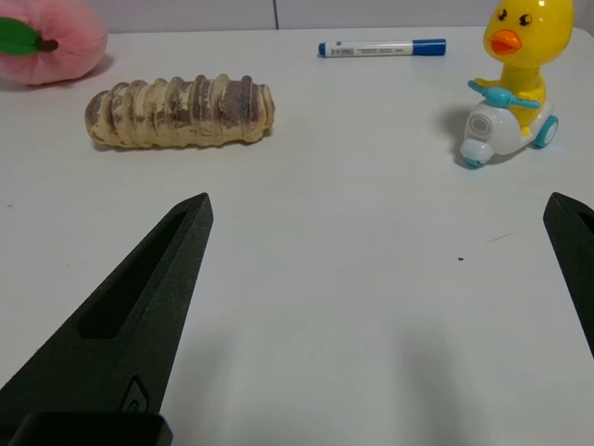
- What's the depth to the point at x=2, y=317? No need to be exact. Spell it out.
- twenty-six centimetres
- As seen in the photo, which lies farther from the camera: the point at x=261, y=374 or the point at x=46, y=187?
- the point at x=46, y=187
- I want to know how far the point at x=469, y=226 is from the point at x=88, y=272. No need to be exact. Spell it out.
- twenty-four centimetres
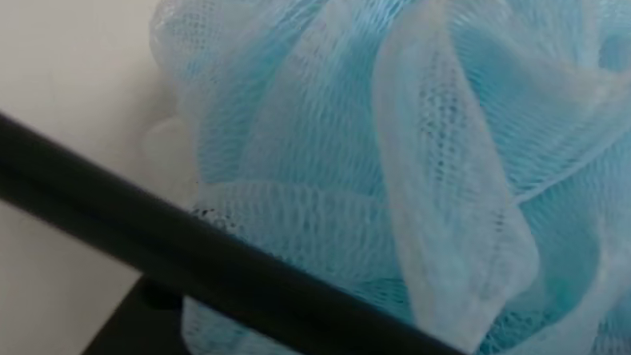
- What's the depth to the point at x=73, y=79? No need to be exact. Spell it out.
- seventeen centimetres
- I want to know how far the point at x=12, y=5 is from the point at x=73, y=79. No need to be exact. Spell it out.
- three centimetres
